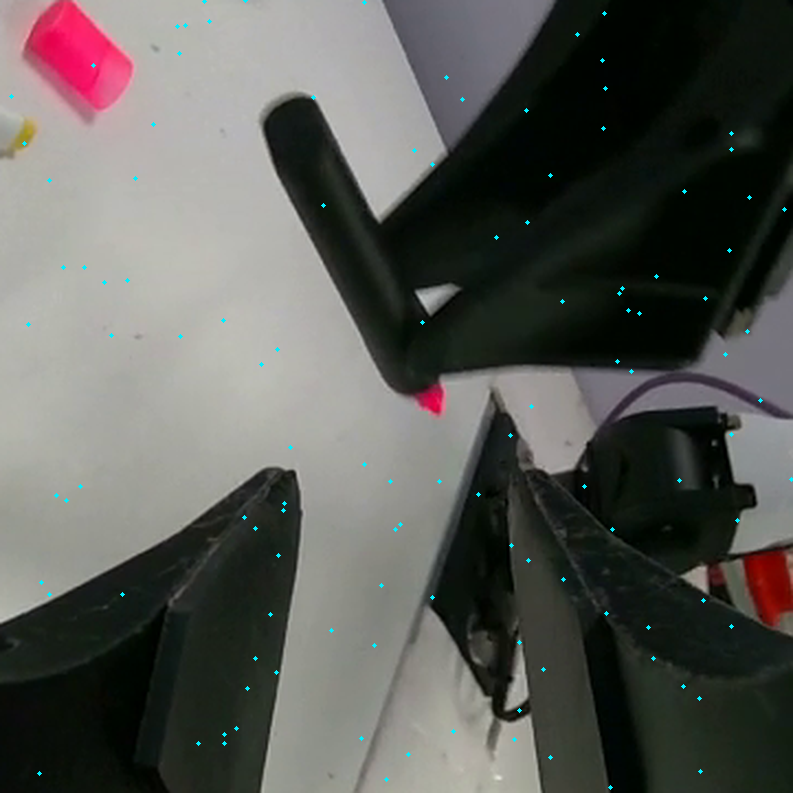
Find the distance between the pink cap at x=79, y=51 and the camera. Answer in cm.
around 29.0 centimetres
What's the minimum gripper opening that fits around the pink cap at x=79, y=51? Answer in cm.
around 2.1 centimetres
